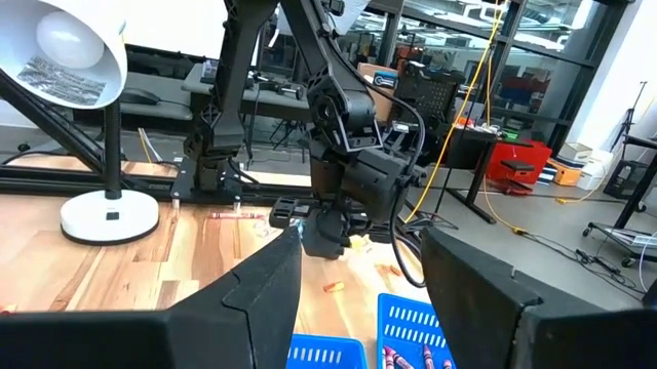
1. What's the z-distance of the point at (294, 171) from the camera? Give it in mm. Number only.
3138
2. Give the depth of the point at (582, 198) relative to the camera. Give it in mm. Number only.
4235
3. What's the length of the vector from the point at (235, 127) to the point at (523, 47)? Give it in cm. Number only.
445.8
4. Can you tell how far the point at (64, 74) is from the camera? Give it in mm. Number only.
399
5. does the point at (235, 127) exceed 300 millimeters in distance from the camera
Yes
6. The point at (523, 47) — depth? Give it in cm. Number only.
397.8
